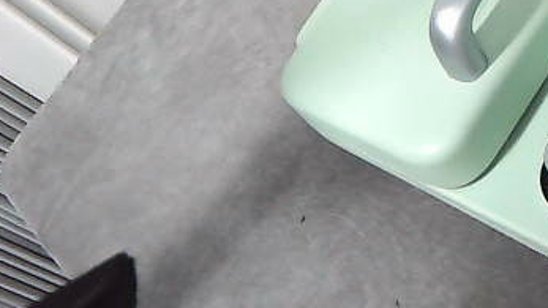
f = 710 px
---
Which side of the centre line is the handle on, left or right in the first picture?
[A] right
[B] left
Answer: A
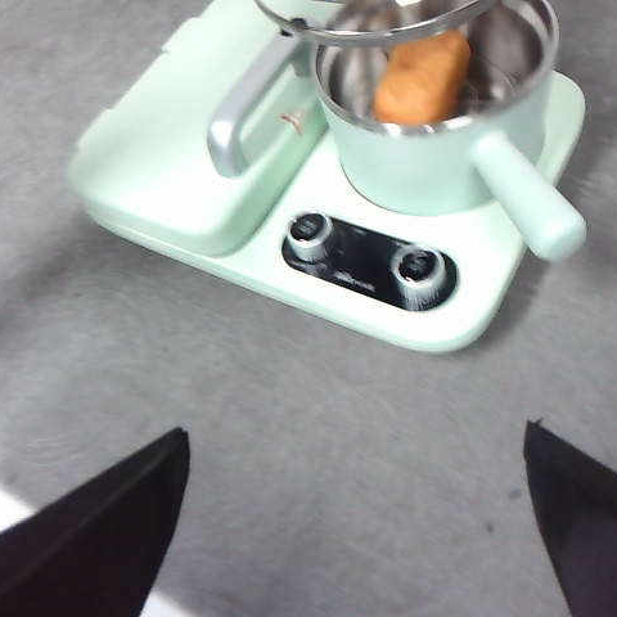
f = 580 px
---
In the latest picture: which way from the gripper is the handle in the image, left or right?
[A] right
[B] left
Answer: A
